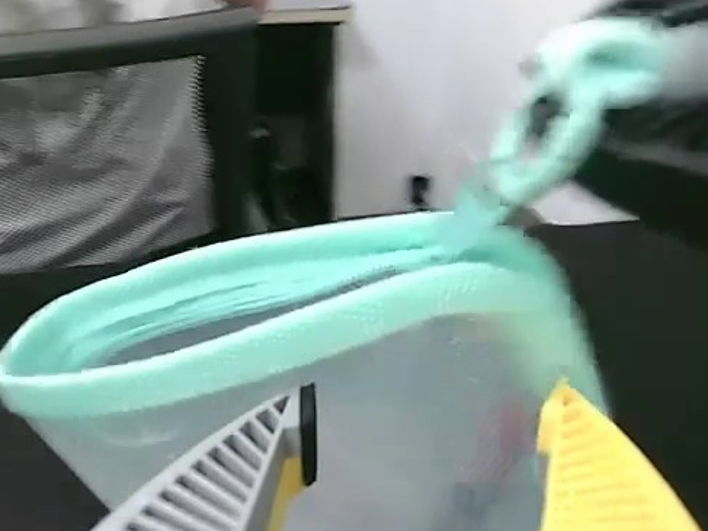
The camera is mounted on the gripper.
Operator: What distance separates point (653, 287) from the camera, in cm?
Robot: ~52.3 centimetres.
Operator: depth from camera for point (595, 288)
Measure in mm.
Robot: ~517 millimetres.
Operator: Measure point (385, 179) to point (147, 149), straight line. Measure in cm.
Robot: ~106.1 centimetres.
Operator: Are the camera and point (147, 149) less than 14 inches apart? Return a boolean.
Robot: False
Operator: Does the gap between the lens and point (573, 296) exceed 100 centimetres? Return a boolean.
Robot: False
